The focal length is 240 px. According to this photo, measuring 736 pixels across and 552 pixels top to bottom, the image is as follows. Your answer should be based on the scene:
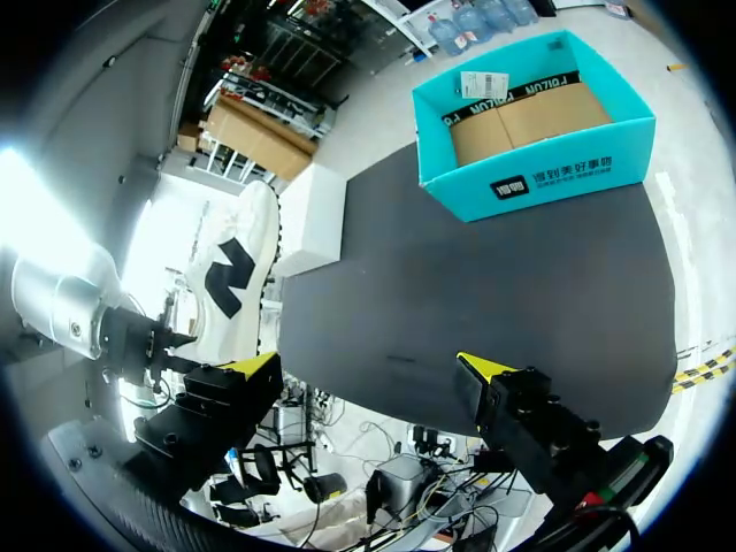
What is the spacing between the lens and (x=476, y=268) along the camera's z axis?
1.378ft

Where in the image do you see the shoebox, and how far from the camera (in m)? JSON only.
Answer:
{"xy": [541, 173], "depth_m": 0.265}

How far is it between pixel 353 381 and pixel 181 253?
4.745 m

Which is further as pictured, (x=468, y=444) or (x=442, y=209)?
(x=468, y=444)

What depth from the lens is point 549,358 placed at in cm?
28.6

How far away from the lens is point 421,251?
52.5 centimetres

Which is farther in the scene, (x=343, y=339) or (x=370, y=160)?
(x=370, y=160)

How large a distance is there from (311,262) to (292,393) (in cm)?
181.1

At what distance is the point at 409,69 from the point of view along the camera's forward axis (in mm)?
2080

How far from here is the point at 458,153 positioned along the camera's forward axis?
19.06 inches

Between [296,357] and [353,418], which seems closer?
[296,357]

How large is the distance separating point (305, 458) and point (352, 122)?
3.845m

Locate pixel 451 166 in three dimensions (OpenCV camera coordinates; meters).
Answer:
(0.170, -0.218, 0.454)

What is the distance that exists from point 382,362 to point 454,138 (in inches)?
21.98

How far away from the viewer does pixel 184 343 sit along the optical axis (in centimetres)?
25.8

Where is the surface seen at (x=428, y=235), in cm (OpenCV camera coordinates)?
(12.8, -7.9, 51.8)

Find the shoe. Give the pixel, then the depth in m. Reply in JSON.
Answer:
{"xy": [236, 270], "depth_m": 0.288}

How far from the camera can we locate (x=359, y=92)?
2809 mm

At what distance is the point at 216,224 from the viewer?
0.302 metres
